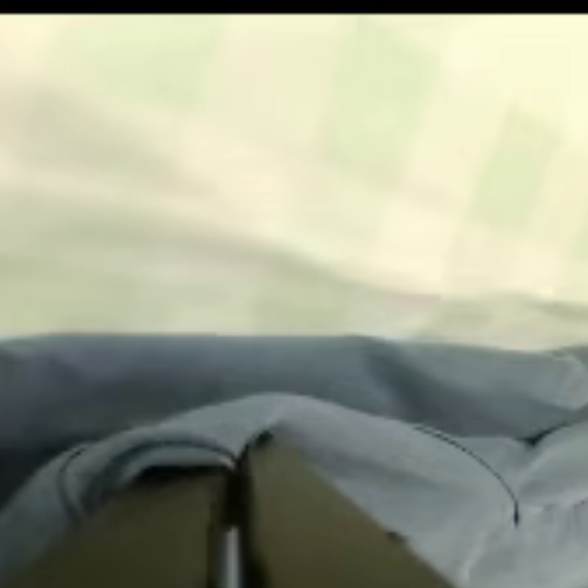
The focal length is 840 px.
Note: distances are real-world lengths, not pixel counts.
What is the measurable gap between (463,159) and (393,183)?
0.102 ft

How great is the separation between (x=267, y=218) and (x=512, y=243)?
115 millimetres

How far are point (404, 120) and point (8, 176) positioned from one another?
0.12m

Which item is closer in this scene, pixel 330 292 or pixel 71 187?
pixel 71 187

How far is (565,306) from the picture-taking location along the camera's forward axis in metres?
0.34

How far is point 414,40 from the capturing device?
0.23 meters

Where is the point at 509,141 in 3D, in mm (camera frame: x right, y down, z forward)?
(69, -49, 276)

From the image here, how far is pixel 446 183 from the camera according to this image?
262mm

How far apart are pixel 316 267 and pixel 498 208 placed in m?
0.08

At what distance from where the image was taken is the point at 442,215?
0.27m

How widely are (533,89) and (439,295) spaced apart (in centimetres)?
7.2

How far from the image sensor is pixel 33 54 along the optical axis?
0.16 metres

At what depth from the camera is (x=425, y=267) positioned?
0.884 ft

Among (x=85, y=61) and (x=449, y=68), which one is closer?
(x=85, y=61)

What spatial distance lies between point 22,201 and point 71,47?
32 mm

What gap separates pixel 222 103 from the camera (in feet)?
0.64

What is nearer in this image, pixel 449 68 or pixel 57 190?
pixel 57 190

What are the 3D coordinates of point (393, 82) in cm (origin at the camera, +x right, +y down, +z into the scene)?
(2.7, -5.7, 23.2)

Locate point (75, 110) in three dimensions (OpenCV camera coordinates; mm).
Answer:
(-45, -38, 172)

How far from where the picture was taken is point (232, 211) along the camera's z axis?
8.23 inches

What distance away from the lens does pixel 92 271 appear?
0.614ft
